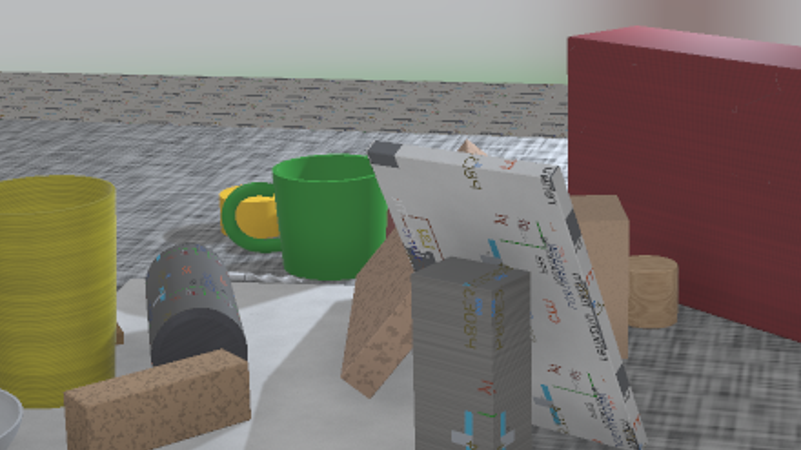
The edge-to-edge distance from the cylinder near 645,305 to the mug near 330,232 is 0.176 meters.
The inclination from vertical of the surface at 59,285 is 3°.
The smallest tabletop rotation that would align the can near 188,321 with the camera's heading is 11°.
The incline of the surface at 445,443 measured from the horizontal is 90°.
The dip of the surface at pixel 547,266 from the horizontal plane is 62°.
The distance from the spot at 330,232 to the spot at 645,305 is 0.220 meters.
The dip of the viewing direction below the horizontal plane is 16°.
